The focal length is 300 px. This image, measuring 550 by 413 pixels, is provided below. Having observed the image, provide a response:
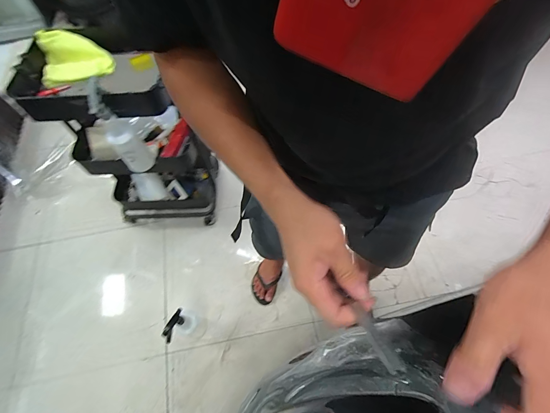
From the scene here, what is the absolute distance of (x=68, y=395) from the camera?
44.19 inches

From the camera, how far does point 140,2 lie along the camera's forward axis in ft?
0.942

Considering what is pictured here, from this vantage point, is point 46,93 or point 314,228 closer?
point 314,228

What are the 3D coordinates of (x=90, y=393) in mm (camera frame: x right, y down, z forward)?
(-706, 717, 1133)

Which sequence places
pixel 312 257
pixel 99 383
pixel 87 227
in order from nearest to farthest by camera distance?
pixel 312 257 < pixel 99 383 < pixel 87 227

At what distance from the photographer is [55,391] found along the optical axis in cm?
112.0

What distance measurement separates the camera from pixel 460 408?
265 millimetres

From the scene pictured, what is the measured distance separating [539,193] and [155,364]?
1.865 metres

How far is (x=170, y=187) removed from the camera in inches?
51.69

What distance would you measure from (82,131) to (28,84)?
244 millimetres

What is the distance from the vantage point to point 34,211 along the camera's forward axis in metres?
1.430

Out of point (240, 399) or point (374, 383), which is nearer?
point (374, 383)

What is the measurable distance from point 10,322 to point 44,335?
0.478 ft

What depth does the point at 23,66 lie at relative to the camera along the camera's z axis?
0.816m

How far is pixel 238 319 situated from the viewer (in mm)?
1223

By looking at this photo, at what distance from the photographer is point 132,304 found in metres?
1.324

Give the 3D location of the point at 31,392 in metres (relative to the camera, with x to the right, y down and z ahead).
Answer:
(-0.909, 0.694, 1.106)

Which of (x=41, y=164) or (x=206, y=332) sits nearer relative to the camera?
(x=206, y=332)

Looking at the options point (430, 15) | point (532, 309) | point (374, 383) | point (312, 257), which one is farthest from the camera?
point (374, 383)

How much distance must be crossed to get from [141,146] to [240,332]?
797 mm

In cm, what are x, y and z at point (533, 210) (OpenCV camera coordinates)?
(123.0, 1.9, 140.5)

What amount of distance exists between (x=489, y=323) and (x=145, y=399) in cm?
126.3

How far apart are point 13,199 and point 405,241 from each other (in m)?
1.724
